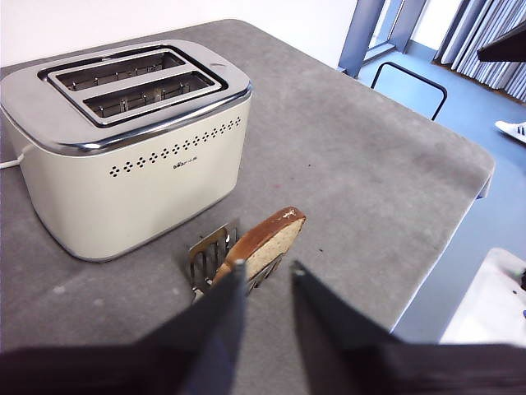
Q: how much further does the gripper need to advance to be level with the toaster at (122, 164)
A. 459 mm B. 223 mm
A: B
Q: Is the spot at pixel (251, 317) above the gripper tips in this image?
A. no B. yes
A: A
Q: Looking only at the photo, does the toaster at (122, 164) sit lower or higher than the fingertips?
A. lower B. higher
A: B
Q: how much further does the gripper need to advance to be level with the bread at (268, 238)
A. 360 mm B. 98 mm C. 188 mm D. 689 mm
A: C
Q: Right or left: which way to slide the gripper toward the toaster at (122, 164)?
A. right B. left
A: B
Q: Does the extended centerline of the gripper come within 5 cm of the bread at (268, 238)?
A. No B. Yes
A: A
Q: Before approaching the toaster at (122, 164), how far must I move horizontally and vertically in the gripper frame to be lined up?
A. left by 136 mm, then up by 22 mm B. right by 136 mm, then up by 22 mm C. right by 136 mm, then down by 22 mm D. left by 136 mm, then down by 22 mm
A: D
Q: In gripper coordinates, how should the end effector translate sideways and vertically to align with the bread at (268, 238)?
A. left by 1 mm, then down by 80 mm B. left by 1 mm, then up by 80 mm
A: A
